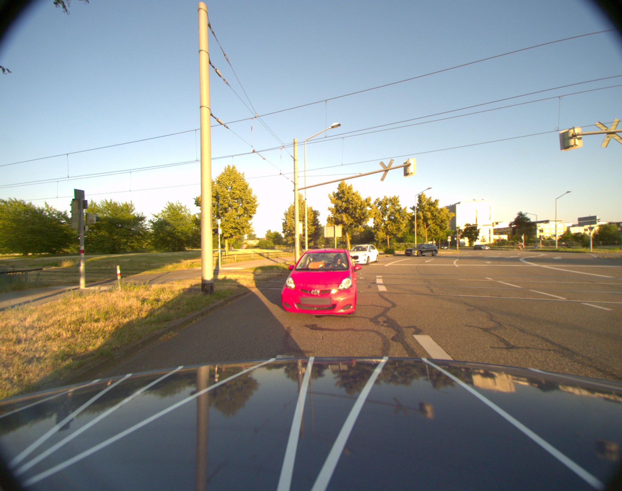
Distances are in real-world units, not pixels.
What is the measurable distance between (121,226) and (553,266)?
178 ft

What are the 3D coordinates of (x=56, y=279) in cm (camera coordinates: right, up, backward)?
(-1399, -175, -1193)

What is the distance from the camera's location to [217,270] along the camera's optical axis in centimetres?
1564

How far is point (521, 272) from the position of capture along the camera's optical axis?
37.0 feet

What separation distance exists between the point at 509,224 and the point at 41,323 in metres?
91.2

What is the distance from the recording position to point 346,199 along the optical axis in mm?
25625

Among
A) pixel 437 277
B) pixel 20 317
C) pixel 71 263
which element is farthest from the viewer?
pixel 71 263

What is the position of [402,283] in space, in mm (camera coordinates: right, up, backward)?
(3723, -1483, -9028)

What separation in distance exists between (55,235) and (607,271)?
58314 millimetres

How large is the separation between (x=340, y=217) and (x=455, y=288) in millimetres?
18918

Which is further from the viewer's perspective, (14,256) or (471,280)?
(14,256)

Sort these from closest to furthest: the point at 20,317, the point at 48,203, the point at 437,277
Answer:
the point at 20,317
the point at 437,277
the point at 48,203

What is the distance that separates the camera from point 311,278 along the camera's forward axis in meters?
4.99

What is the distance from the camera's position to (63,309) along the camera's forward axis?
569cm

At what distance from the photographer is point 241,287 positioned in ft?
29.6

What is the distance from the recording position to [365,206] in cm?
2429

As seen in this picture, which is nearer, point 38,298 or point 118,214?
point 38,298

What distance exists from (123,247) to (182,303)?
143 feet

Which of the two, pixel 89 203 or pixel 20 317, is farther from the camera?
pixel 89 203

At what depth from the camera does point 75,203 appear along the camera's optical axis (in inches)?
340

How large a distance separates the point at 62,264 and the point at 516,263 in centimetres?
3777

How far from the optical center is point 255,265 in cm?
1801

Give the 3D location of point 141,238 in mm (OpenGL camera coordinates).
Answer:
(-31837, 1700, -40802)
